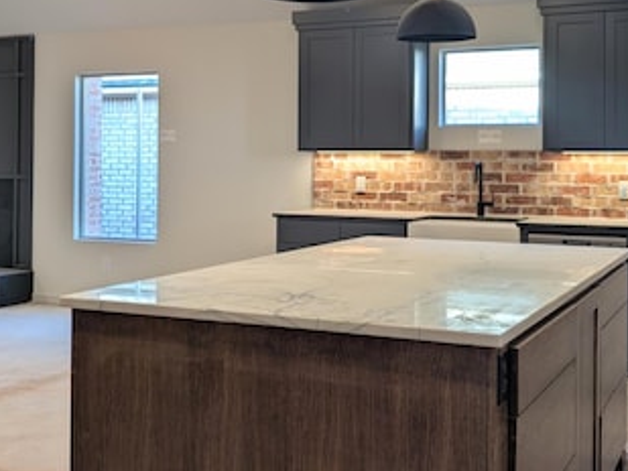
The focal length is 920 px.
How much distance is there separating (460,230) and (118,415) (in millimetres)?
2644

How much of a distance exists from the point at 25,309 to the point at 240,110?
2.63m

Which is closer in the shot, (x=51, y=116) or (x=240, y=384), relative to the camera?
(x=240, y=384)

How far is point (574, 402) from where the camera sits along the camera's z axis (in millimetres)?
2891

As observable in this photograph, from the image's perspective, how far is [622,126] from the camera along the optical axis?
19.7 ft

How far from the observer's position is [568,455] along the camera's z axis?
281 centimetres

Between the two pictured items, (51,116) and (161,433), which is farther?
(51,116)

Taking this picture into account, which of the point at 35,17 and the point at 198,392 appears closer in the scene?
the point at 198,392

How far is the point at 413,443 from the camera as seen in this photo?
7.12ft

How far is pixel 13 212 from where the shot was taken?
8788 millimetres

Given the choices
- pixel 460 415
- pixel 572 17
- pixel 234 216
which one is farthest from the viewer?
pixel 234 216

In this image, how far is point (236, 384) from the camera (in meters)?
2.35

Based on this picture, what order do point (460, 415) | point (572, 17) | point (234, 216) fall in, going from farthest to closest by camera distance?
1. point (234, 216)
2. point (572, 17)
3. point (460, 415)

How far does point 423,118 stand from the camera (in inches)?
270

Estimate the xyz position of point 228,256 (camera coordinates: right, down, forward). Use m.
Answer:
(-0.73, 0.18, 7.84)

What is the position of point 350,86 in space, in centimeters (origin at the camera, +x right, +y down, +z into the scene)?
(27, -112, 680)

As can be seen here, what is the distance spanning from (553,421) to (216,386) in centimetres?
95

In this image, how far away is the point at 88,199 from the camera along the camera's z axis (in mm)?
8548

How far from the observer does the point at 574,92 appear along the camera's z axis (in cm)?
610

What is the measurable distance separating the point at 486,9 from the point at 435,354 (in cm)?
515

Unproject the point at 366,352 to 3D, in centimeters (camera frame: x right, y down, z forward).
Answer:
(12, 27, 221)

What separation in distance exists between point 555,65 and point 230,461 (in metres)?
4.55

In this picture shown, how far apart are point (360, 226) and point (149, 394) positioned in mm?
4182
